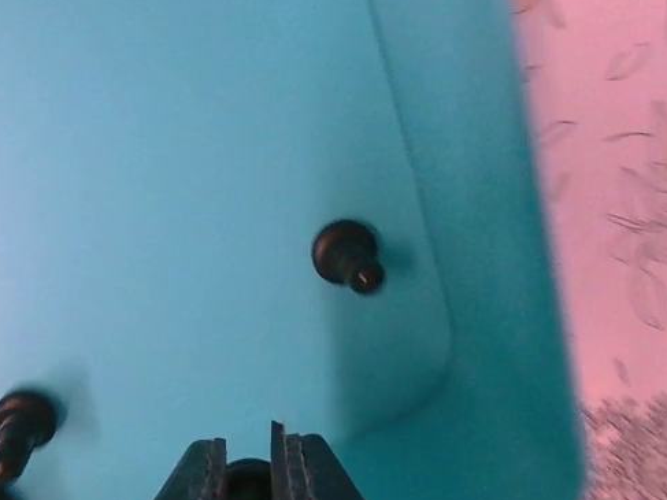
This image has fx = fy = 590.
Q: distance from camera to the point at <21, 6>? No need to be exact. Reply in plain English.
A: The camera is separated from the point at <21, 6> by 11 cm.
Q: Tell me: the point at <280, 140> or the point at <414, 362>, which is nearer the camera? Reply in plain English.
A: Comparing the point at <280, 140> with the point at <414, 362>, the nearer to the camera is the point at <280, 140>.
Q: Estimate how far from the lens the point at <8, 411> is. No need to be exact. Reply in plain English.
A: Relative to the camera, the point at <8, 411> sits at a depth of 13 cm.
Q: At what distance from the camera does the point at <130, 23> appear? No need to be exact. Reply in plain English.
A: The camera's distance to the point at <130, 23> comes out to 12 cm.
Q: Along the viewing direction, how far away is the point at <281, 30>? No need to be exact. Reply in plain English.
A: Measured from the camera, the point at <281, 30> is 13 cm away.
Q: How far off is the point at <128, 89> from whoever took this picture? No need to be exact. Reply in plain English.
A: The range from the camera to the point at <128, 89> is 12 cm.
